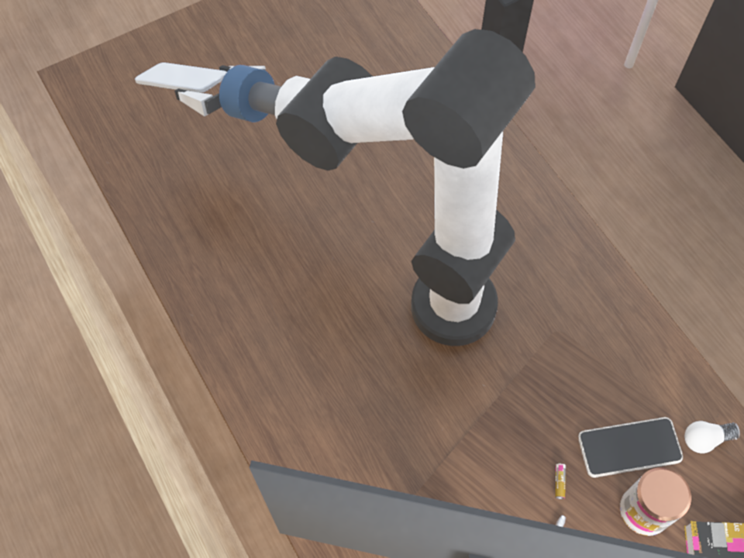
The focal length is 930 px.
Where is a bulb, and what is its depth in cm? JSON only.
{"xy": [709, 435], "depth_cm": 138.9}
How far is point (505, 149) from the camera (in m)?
1.675
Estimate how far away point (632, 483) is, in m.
1.405
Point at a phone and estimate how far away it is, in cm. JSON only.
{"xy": [180, 77], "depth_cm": 146.0}
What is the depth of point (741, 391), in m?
2.421
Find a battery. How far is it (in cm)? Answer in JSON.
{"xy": [560, 481], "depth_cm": 139.2}
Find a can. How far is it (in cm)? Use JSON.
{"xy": [655, 501], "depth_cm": 128.2}
